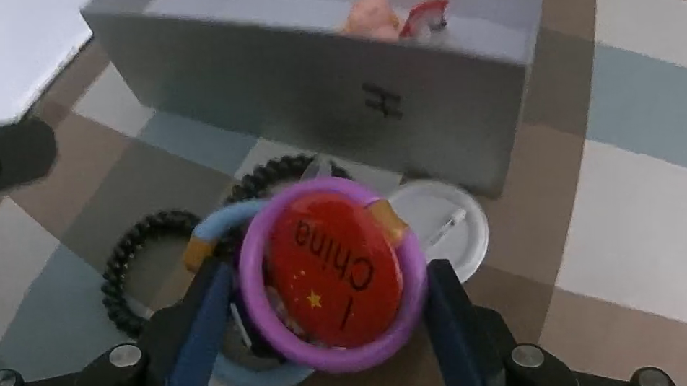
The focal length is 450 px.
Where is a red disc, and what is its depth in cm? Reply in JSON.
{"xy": [335, 271], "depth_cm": 11.0}
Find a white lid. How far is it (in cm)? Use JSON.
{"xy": [426, 206], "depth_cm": 15.0}
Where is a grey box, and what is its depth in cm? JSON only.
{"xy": [222, 24], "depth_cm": 13.5}
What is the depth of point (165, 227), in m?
0.165
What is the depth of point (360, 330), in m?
0.106
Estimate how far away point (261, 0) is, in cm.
24.6
